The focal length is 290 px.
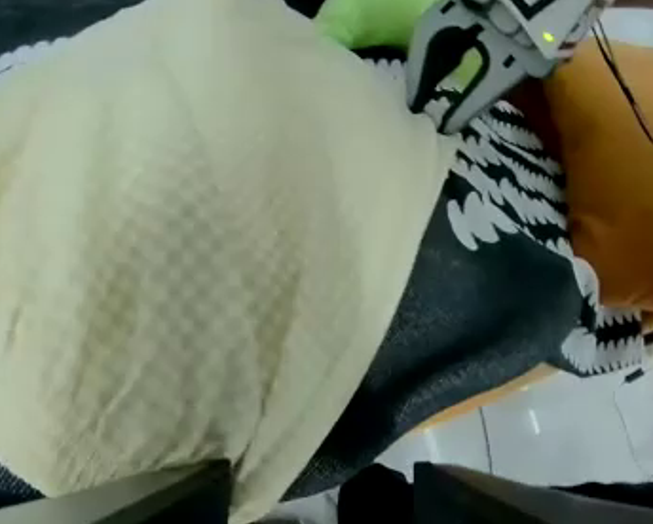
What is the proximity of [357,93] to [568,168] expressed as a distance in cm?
31.7

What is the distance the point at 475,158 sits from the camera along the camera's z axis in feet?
0.946

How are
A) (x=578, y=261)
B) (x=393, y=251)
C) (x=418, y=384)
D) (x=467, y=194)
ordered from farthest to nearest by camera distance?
(x=578, y=261), (x=467, y=194), (x=393, y=251), (x=418, y=384)

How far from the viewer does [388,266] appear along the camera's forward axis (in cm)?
14.7

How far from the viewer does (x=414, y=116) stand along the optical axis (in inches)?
10.07

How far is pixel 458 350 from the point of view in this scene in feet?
0.473

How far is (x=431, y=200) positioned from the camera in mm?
189

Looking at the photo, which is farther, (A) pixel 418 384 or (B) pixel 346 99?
(B) pixel 346 99

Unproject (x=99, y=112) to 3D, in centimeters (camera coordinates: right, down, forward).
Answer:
(-10.5, -7.7, 11.3)

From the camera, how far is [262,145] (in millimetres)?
146

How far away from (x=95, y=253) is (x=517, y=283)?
23.0 cm

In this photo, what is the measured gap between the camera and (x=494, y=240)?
196mm

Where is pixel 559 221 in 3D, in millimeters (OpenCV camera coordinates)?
(291, -65, 313)

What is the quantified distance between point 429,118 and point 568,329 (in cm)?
22.7

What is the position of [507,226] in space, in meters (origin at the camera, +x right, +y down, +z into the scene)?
(0.136, -0.031, 0.202)

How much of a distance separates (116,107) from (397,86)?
0.267 meters

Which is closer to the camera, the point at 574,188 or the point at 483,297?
the point at 483,297

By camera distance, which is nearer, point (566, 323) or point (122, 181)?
point (122, 181)

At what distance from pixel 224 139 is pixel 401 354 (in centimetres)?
13.8

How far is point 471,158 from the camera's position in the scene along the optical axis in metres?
0.285

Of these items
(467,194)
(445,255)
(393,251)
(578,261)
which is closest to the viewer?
(393,251)

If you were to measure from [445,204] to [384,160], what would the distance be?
57 mm

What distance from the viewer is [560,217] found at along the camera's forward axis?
0.328m
